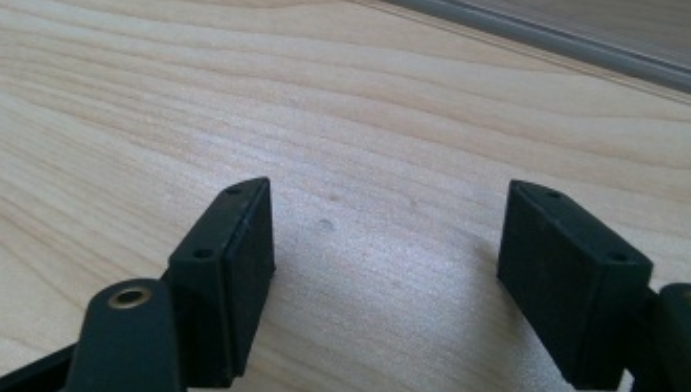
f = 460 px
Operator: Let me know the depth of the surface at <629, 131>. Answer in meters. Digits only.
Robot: 0.13
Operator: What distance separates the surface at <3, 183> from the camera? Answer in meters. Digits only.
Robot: 0.12
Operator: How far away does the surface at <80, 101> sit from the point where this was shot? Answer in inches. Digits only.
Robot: 5
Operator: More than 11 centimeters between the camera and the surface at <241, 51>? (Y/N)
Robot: Y
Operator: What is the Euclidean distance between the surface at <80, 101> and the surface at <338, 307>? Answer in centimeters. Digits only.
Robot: 10
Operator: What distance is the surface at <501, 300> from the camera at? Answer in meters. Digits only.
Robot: 0.11
